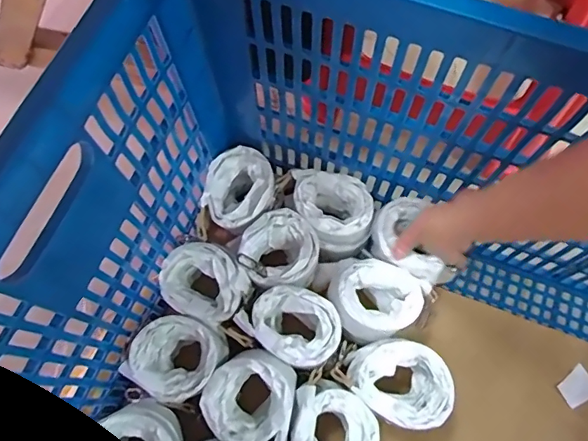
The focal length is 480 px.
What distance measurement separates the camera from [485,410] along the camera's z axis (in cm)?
60.6

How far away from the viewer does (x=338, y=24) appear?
1.236 ft

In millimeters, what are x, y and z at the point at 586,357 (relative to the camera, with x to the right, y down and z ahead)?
(388, 182, 630)

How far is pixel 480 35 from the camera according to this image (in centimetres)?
33.4

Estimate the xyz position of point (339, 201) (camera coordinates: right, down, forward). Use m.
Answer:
(0.061, -0.025, 0.635)

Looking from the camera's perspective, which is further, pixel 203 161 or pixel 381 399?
pixel 203 161

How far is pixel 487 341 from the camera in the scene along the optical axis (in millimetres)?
649

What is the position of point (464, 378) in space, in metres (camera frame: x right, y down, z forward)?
(0.225, 0.208, 0.627)

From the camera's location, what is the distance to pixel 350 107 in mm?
478

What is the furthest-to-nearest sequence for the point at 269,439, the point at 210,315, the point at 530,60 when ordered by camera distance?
the point at 210,315
the point at 269,439
the point at 530,60

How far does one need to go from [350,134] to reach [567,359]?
0.424 meters

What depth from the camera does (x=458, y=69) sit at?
1.205ft

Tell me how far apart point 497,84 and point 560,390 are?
1.467 ft

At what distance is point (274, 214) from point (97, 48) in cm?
31.4

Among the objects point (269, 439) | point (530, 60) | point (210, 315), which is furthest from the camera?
point (210, 315)

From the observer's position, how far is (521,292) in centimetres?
66.5

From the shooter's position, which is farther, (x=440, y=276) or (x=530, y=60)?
(x=440, y=276)

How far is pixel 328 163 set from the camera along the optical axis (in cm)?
60.2

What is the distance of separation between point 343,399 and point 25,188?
380 mm

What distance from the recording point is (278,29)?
16.01 inches

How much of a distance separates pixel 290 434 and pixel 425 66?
395 mm

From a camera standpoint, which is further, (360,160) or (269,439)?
(360,160)

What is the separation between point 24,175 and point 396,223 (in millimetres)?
406
